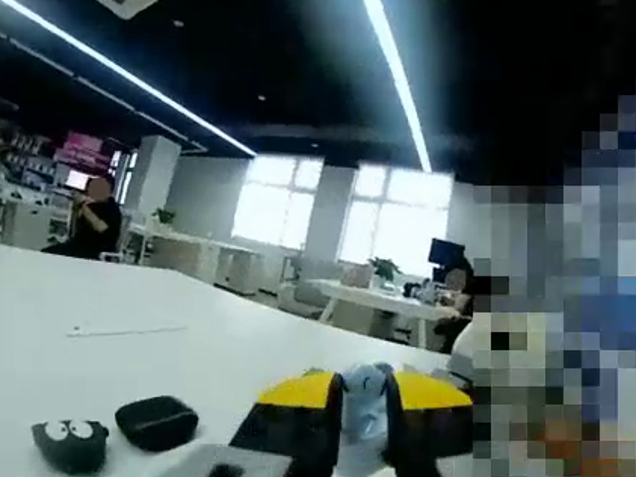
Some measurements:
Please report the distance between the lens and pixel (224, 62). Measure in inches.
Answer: 118.1 in
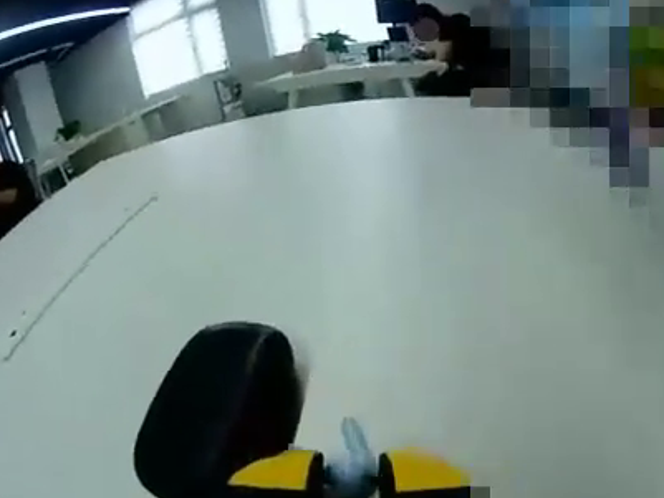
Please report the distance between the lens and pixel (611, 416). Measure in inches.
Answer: 4.0 in
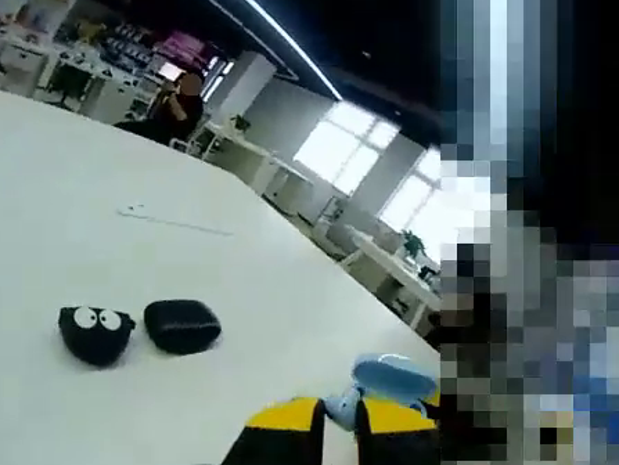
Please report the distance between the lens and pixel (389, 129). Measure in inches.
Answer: 206.7 in
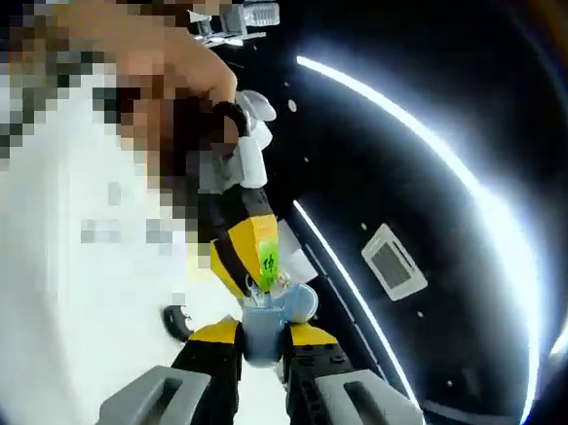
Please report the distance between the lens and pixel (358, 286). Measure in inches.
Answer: 145.7 in
